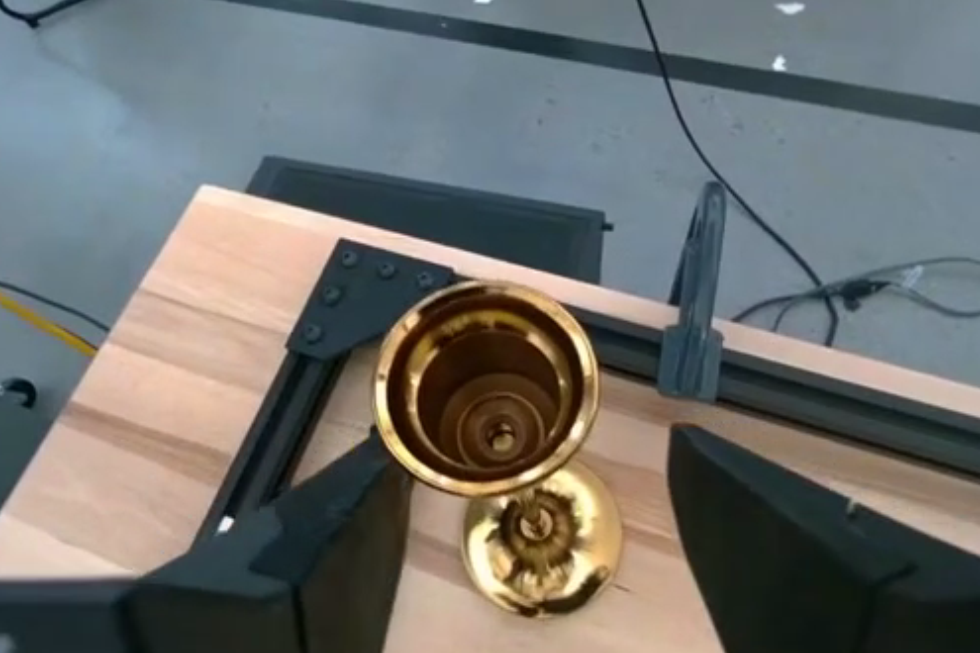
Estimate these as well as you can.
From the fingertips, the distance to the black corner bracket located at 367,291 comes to 20.6 centimetres.
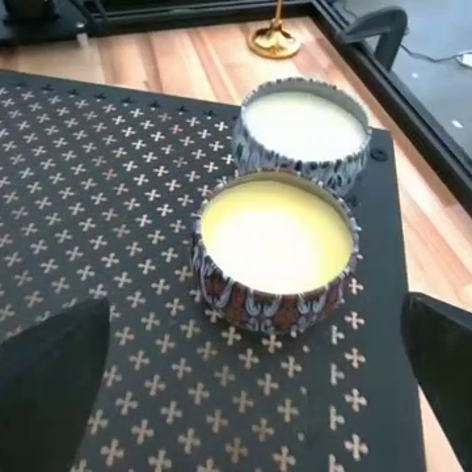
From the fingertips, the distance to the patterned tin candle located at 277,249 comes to 4.2 centimetres.
